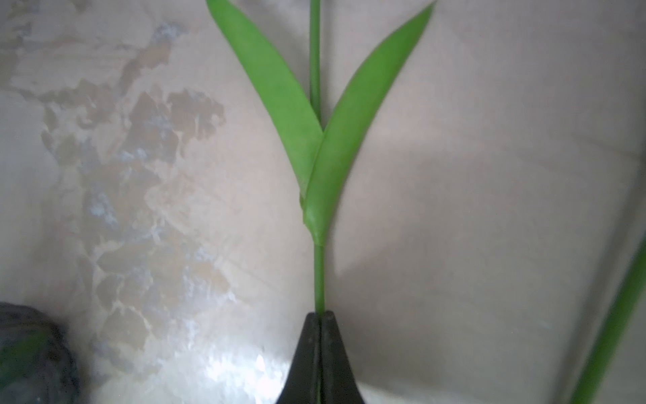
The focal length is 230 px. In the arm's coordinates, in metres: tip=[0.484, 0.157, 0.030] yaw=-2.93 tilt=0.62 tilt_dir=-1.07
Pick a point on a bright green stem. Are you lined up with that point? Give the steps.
Bright green stem: at (315, 21)
Where the gripper would land if it went straight down: (321, 320)
Offset right in the image ≈ -0.001 m
Offset up in the image ≈ 0.133 m
Image right, in the arm's axes = (cos(yaw), sin(yaw)) = (cos(-2.93), sin(-2.93)) = (-0.978, -0.210)
Image up, in the arm's axes = (-sin(yaw), cos(yaw)) = (0.210, -0.978)
Move = offset right * image right + offset up * image up = -0.001 * (-0.978, -0.210) + 0.133 * (0.210, -0.978) = (0.029, -0.130) m
Target = tip + move = (0.484, 0.157) + (0.029, -0.130) = (0.513, 0.027) m
Distance to move = sqrt(0.029^2 + (-0.130)^2) = 0.133 m
Lined up (within 0.02 m)? 0.133 >= 0.02, so no
